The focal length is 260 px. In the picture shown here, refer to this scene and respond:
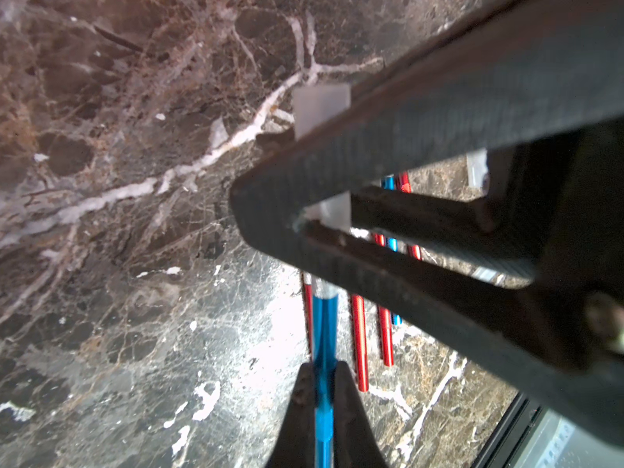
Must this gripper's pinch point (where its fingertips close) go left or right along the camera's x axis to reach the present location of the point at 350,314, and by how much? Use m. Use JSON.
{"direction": "right", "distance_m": 0.020}

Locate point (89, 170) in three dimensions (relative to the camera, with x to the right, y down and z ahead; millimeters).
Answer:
(-95, -25, 116)

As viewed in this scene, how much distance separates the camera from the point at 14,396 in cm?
12.0

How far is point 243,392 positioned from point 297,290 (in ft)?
0.204

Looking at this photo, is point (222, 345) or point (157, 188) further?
point (222, 345)

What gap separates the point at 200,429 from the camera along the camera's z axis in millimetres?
150

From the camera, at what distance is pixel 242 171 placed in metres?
0.137

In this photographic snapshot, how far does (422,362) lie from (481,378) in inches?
3.09

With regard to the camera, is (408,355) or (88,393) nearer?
(88,393)

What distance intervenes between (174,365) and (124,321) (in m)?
0.032

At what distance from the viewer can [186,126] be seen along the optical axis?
0.412 feet

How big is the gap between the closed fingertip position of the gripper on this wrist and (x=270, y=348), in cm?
6.8

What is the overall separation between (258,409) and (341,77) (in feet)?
0.616

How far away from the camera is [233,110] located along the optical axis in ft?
0.431

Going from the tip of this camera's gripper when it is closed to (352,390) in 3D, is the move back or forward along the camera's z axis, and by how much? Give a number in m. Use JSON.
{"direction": "back", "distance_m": 0.017}

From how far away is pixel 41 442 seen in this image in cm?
12.6

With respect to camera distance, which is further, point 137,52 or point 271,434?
point 271,434

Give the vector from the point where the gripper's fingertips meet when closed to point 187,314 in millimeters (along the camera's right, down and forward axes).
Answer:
(-68, -10, 42)

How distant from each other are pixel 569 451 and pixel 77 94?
0.533 metres

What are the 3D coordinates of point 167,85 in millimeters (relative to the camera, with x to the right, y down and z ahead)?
(-65, -63, 121)

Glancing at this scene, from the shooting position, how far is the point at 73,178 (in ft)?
0.376

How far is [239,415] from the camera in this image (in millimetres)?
156

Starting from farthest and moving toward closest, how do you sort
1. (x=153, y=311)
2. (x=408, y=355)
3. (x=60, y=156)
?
(x=408, y=355) → (x=153, y=311) → (x=60, y=156)

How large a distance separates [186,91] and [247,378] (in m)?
0.145

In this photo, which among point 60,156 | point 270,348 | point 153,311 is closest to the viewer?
point 60,156

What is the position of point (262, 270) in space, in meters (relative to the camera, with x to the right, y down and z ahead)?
(-0.027, 0.019, 0.148)

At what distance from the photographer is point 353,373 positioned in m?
0.180
